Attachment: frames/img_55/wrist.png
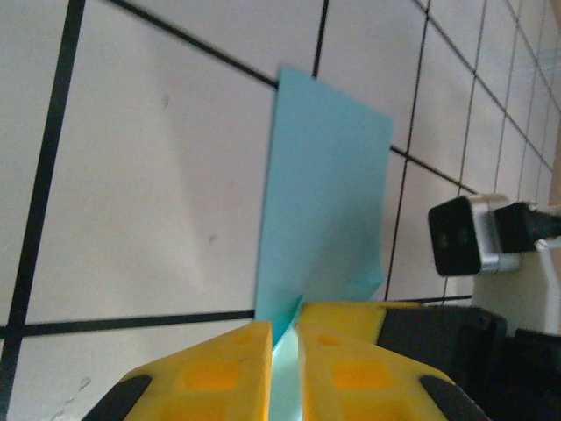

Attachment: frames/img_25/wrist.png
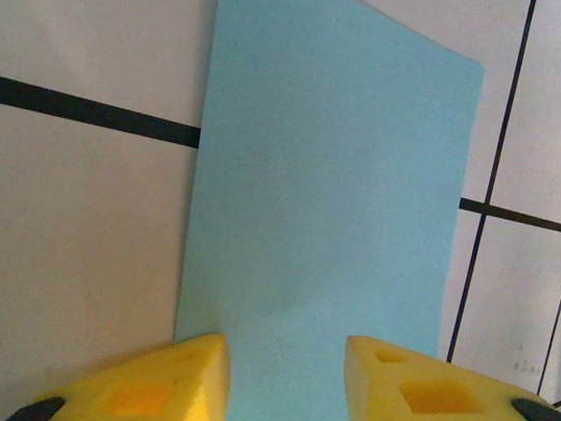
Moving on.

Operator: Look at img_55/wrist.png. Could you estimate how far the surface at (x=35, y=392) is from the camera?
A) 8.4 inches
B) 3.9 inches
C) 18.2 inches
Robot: B) 3.9 inches
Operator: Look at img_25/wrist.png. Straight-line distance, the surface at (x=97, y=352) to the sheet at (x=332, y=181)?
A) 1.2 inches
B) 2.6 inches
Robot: B) 2.6 inches
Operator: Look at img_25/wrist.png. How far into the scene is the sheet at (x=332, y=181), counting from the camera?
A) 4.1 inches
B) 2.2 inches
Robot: A) 4.1 inches
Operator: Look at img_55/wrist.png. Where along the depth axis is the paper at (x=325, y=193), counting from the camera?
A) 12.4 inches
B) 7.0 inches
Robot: B) 7.0 inches
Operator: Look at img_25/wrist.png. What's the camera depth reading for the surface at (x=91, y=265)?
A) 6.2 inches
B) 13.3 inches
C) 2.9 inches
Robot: C) 2.9 inches
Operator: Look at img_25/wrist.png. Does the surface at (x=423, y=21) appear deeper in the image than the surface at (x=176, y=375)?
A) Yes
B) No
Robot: A) Yes
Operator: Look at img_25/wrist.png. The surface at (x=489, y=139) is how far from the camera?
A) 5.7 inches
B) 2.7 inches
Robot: A) 5.7 inches
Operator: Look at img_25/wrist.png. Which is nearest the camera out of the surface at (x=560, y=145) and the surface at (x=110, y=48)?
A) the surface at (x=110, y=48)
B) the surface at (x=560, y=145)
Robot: A) the surface at (x=110, y=48)
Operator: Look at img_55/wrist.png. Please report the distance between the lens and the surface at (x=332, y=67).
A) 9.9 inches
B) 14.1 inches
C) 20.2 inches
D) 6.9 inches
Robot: D) 6.9 inches
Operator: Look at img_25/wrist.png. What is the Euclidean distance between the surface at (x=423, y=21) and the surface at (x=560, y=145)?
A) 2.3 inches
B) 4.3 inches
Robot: B) 4.3 inches
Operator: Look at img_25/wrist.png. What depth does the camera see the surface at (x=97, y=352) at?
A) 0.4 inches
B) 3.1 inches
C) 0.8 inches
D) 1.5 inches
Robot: B) 3.1 inches
